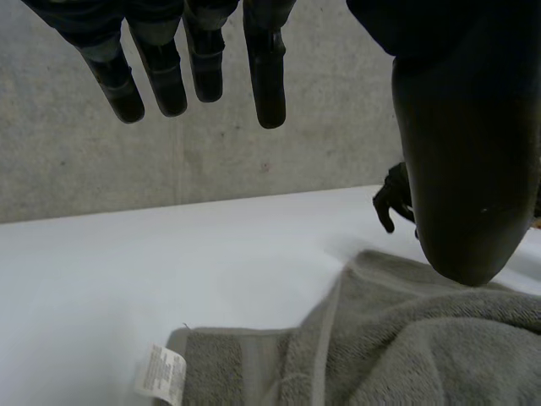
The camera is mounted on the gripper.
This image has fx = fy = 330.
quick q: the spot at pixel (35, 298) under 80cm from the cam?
Yes
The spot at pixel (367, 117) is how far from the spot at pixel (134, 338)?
Roughly 83.2cm
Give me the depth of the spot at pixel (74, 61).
Roughly 56.0cm
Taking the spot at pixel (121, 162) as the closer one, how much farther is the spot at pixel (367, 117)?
Roughly 29.7cm
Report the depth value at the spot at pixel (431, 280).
Roughly 44.3cm
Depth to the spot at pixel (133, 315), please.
Roughly 35.4cm
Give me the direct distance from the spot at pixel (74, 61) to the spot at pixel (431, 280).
Roughly 66.0cm
